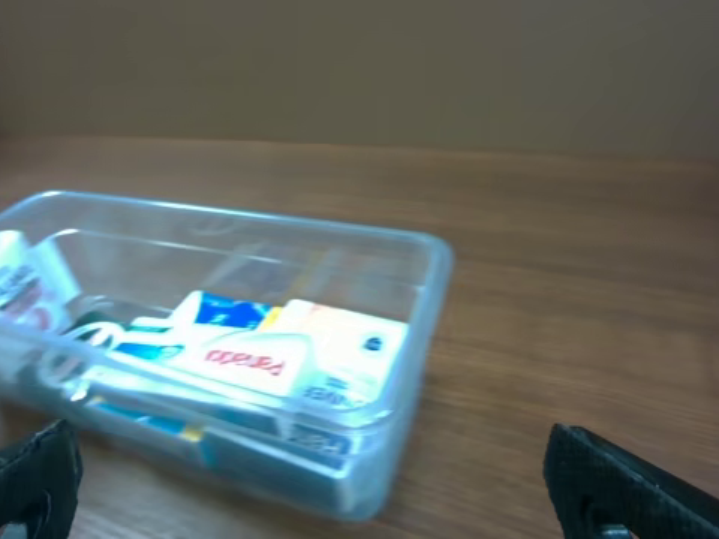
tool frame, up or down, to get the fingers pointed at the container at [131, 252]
Down
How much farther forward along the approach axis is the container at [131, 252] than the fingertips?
Roughly 28.4 cm
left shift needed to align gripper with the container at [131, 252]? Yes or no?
Yes
